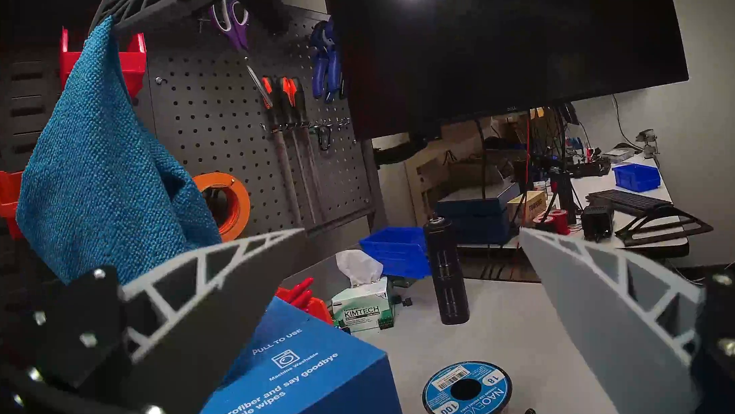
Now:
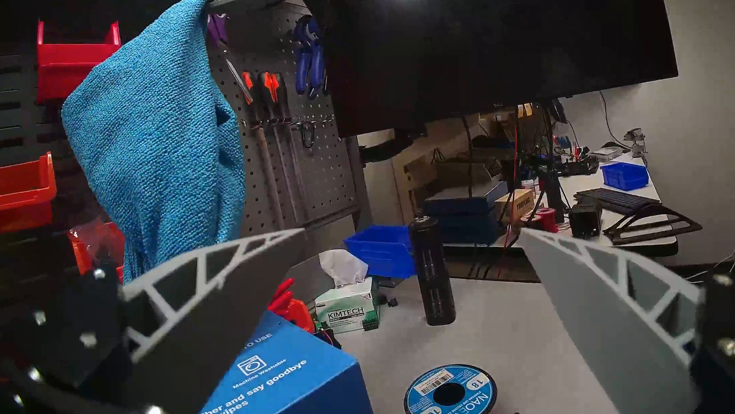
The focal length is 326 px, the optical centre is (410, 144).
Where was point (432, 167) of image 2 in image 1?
[444, 169]
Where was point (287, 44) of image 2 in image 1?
[304, 49]
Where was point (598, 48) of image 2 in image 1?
[609, 53]
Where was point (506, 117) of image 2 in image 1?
[517, 119]
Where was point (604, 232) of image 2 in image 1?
[615, 233]
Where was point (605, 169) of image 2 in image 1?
[617, 170]
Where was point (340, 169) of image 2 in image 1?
[355, 171]
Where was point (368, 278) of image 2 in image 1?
[383, 277]
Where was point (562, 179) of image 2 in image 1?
[574, 181]
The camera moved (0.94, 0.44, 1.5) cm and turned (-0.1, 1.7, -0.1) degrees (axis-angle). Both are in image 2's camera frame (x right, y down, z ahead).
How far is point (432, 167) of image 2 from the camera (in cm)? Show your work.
Same point in image 1: (444, 169)
Lens distortion: small
With the camera's turn undone = (444, 169) rotated by (0.1, -1.7, 0.1) degrees = (434, 168)
Disparity in x = 434 - 432 = 2 px, too small to triangulate
Depth ≈ 128.0 cm
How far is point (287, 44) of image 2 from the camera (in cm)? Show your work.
Same point in image 1: (304, 49)
Lens distortion: small
With the camera's turn undone = (304, 49) rotated by (0.1, -1.7, 0.1) degrees = (293, 47)
Disparity in x = 293 - 287 = 6 px, too small to triangulate
Depth ≈ 72.4 cm
